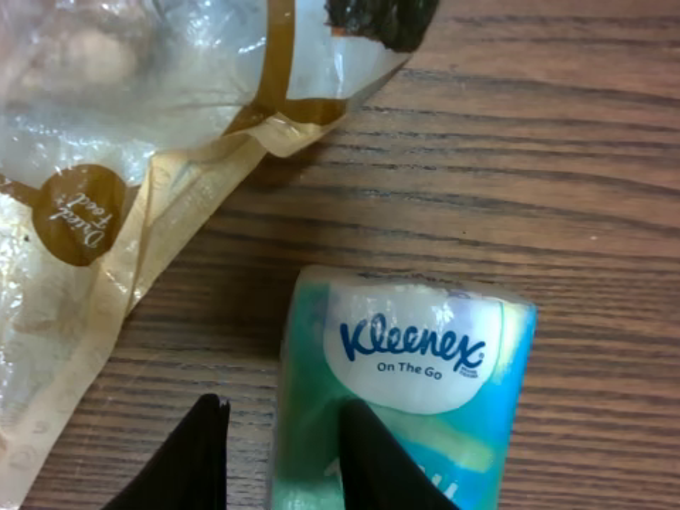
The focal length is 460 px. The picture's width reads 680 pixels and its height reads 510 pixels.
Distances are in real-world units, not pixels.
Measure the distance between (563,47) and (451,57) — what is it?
28mm

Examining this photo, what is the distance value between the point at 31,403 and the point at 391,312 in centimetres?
8.1

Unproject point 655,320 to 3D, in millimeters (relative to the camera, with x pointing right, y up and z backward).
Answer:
(83, -18, -130)

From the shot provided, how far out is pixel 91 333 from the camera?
10.2cm

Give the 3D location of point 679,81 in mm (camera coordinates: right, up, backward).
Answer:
(85, 44, -124)

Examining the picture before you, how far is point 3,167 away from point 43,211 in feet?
0.038

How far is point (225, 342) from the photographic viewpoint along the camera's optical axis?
0.120m

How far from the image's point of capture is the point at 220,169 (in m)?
0.109

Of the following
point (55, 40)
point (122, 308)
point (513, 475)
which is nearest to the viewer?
point (55, 40)

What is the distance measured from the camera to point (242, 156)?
10.6 cm

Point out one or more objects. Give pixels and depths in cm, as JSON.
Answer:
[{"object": "tissue pack", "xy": [415, 353], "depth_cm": 9.0}]

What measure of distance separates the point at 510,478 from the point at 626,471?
32 mm

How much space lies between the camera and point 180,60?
8.0cm

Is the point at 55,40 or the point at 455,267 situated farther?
the point at 455,267

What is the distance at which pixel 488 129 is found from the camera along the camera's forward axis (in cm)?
12.1

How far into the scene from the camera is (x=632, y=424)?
0.133 metres

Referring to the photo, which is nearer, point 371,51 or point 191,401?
point 371,51

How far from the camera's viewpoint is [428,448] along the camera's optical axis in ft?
0.302
